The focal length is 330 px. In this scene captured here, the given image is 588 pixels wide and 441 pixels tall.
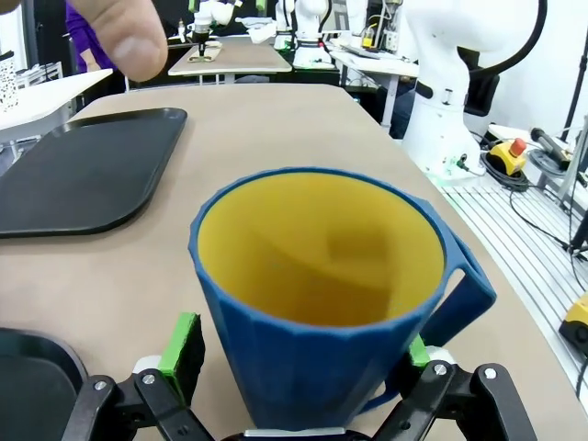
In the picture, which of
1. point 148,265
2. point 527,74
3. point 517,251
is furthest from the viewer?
point 527,74

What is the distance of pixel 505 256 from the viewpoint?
0.483m

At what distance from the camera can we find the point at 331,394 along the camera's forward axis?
90 mm

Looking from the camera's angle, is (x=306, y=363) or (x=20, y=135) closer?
(x=306, y=363)

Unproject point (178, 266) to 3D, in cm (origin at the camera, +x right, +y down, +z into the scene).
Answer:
(-8.9, 3.1, 24.6)

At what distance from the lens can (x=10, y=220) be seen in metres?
0.273

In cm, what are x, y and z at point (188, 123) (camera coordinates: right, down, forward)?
(-16.8, -16.5, 49.7)

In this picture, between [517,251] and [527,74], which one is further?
[527,74]

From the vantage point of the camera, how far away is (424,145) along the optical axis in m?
0.650

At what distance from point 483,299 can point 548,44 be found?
3055mm

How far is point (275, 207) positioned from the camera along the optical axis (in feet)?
0.425

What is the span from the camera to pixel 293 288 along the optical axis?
0.150 m

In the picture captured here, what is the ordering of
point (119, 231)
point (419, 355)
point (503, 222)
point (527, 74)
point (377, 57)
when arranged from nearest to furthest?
point (419, 355) → point (119, 231) → point (503, 222) → point (377, 57) → point (527, 74)

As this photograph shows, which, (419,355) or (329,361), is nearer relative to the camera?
(329,361)

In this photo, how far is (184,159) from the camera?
0.392 meters

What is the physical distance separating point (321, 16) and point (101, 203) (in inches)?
63.43

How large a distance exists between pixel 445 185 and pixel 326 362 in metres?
0.659

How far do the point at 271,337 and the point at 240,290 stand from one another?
56 mm

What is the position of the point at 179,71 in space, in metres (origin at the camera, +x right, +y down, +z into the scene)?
(-0.540, -0.735, 1.393)

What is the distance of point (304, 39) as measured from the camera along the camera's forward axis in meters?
1.527

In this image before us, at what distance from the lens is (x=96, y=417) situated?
70mm

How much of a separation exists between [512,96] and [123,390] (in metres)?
3.324

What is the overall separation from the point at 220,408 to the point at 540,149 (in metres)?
1.013
